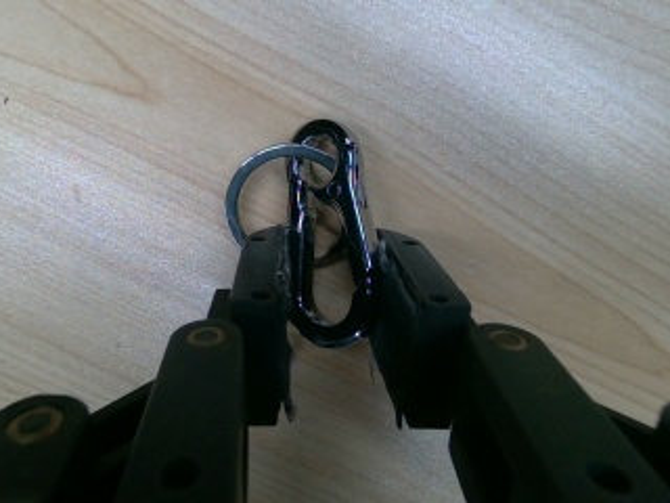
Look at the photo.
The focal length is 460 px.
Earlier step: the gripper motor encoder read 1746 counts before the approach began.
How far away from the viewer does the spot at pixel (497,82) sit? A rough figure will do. 4 inches
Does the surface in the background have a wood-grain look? Yes, the surface has a light wood-grain pattern.
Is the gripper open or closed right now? The gripper is partly closed, with its fingers on either side of the clip.
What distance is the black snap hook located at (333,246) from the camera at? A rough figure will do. 4 inches
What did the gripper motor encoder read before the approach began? The gripper motor encoder read 1746 counts.
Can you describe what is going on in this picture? A black robotic gripper has its two fingers on either side of a shiny, dark metal clip with a ring attached. Below them is a light surface with a wood-grain pattern.
